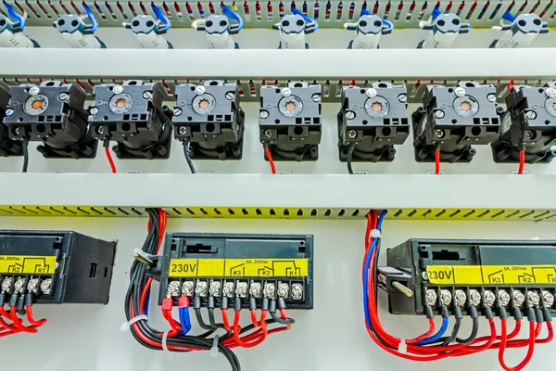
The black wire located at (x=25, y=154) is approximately 0.003 m in width.
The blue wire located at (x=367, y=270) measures 0.003 m across.
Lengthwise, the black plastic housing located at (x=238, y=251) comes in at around 0.095 m.
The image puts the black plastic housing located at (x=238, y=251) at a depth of 0.292 m.
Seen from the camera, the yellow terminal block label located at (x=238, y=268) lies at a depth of 0.288 m.
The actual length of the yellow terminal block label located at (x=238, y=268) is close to 0.084 m.
